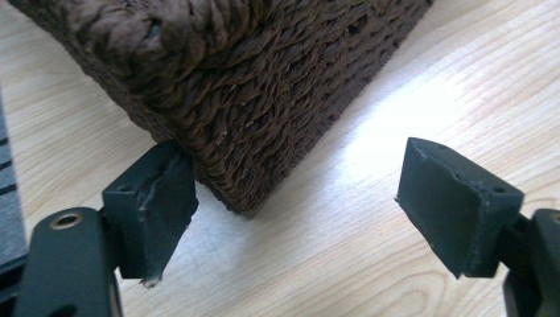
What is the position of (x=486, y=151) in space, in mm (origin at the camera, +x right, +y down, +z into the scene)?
(122, -5, 168)

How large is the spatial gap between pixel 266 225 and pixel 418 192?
3.36 inches

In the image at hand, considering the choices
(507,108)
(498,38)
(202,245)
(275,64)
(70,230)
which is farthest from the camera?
(498,38)

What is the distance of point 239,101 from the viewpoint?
0.090m

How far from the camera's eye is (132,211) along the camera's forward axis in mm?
68

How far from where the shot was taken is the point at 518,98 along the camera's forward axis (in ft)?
0.594

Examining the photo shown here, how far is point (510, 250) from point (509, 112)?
0.148 meters

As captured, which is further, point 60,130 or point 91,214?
point 60,130

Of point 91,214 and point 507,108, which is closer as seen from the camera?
point 91,214

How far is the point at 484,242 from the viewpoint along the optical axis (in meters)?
0.072

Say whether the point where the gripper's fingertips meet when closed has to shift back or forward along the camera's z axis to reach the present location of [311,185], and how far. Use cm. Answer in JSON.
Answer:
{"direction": "forward", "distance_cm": 5.2}

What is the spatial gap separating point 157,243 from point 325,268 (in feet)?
0.314

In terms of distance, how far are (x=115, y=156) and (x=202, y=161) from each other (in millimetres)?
115

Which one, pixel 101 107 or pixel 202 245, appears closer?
pixel 202 245

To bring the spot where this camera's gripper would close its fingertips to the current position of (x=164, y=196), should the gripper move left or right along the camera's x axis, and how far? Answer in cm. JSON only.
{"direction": "left", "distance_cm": 4.1}

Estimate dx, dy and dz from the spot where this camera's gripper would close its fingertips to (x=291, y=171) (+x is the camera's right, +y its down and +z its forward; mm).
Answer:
(-3, 5, 56)

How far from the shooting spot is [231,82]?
0.088 meters

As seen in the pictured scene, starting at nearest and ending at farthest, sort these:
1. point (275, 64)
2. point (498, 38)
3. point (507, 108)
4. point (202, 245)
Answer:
point (275, 64) → point (202, 245) → point (507, 108) → point (498, 38)

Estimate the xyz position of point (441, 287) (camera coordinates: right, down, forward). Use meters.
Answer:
(0.080, 0.063, 0.140)

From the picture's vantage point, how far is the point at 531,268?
6.3 centimetres

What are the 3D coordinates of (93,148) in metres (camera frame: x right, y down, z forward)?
(-0.117, -0.006, 0.179)

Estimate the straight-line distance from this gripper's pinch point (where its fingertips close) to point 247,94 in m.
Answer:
0.037

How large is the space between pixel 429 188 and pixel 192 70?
0.248ft

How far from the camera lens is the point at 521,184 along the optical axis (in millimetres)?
159

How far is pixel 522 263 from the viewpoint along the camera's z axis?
0.065 m

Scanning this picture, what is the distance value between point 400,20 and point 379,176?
0.099m

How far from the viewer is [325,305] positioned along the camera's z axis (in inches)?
5.47
